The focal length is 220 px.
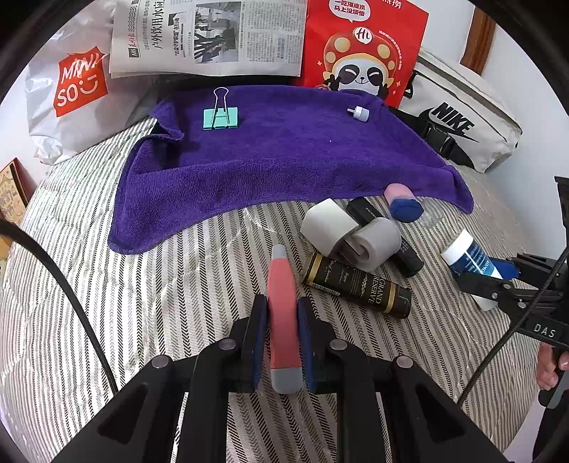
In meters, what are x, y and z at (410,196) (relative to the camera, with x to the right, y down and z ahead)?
(0.122, -0.047, 0.175)

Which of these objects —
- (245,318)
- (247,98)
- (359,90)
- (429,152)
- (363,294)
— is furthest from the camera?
(359,90)

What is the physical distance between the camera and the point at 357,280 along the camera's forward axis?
0.132 metres

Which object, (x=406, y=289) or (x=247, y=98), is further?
(x=247, y=98)

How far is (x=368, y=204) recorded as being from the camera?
171mm

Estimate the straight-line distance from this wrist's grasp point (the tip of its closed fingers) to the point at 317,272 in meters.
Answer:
0.030

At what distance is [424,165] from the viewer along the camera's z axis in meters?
0.226

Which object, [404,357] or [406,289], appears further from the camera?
[406,289]

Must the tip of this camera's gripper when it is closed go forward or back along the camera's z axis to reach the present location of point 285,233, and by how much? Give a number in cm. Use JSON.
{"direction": "forward", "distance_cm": 2.7}

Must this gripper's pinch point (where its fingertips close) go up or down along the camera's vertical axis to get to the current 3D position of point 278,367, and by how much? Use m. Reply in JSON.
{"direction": "down", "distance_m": 0.027}

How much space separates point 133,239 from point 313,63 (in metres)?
0.340

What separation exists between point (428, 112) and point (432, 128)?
2.05 inches

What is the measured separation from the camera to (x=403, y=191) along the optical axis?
0.581ft

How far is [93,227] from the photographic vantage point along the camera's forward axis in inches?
5.59

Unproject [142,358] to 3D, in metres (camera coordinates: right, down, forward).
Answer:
(-0.081, 0.066, 0.098)

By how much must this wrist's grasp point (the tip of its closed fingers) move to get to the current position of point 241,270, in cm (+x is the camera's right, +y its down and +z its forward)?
(-2.5, -1.9, 0.7)

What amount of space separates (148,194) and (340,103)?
1.026 ft

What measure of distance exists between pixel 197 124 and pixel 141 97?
0.127 meters

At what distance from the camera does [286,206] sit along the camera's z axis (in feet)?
0.560

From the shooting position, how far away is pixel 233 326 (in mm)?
93

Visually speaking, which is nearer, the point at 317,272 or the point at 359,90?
the point at 317,272

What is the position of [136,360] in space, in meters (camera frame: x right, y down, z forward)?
(-0.085, 0.068, 0.096)

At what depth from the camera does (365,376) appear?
58mm

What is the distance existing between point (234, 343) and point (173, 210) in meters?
0.107

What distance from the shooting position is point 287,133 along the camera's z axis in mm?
232

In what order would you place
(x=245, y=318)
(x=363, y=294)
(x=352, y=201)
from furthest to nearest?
(x=352, y=201), (x=363, y=294), (x=245, y=318)
